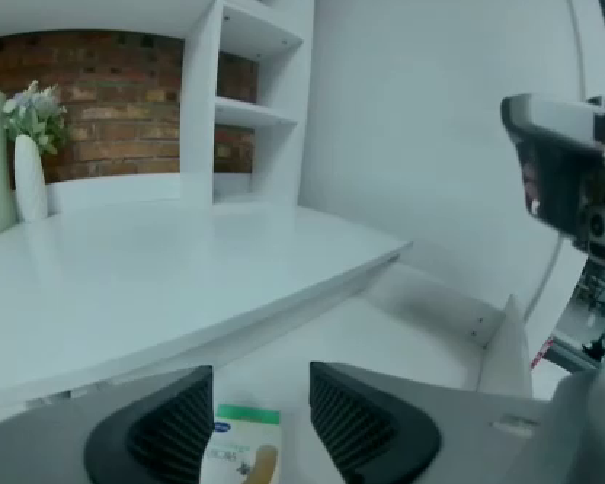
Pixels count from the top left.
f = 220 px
Q1. Which lies at the greater depth: pixel column 362, row 137 or pixel column 391, row 335?
A1. pixel column 362, row 137

Q2. Pixel column 281, row 247 and pixel column 163, row 156: which one is nearer to the camera?
A2. pixel column 281, row 247

Q3. Camera-to-pixel column 109, row 239 range? Say it as you would aloud.
A3. twenty-four centimetres

